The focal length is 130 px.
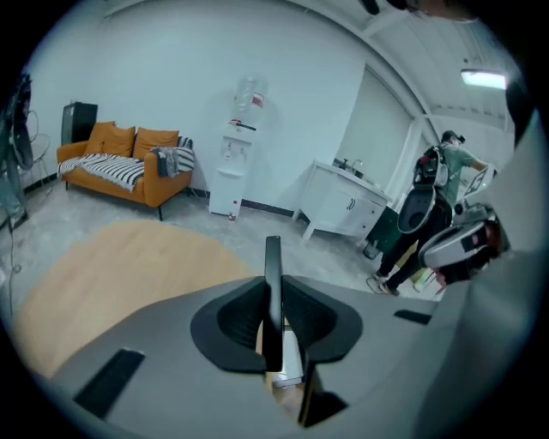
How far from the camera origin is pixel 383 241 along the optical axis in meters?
1.575

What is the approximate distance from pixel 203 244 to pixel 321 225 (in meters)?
1.221

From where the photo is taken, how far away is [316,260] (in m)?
1.101

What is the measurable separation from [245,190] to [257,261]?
871 mm

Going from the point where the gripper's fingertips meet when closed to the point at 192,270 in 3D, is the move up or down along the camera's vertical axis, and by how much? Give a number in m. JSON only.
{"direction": "down", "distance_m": 0.062}

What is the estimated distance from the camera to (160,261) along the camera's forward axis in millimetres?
215

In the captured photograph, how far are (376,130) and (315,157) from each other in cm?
135.1

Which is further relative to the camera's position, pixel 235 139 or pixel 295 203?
pixel 295 203

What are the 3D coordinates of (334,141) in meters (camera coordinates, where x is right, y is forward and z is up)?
(0.726, 1.332, 0.888)

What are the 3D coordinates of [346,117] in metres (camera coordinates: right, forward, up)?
(0.871, 1.198, 1.177)

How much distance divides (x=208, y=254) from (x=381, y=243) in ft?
7.268

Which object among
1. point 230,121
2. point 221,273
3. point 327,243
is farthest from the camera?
point 327,243

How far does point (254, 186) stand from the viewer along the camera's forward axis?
1.464 meters

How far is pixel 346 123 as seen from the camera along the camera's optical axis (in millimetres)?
1235

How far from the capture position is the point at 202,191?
1.382m

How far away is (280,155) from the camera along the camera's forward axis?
1.337 metres

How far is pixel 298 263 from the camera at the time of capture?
100.3 cm

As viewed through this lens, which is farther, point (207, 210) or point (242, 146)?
point (207, 210)

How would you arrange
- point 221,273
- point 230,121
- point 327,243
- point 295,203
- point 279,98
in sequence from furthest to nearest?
point 295,203 → point 327,243 → point 279,98 → point 230,121 → point 221,273

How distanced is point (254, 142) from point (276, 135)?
393 mm

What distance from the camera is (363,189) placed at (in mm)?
1175

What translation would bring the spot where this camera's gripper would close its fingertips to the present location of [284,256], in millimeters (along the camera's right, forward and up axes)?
(85, 912, -283)

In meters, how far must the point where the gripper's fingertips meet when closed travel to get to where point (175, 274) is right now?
0.233

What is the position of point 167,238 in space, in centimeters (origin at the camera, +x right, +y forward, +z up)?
(-26.6, 27.2, -5.9)

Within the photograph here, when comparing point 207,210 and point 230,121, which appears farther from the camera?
point 207,210

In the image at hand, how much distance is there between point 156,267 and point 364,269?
64.87 inches

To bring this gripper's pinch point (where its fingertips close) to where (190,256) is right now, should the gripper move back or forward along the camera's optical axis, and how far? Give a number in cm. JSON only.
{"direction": "forward", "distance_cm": 14.9}
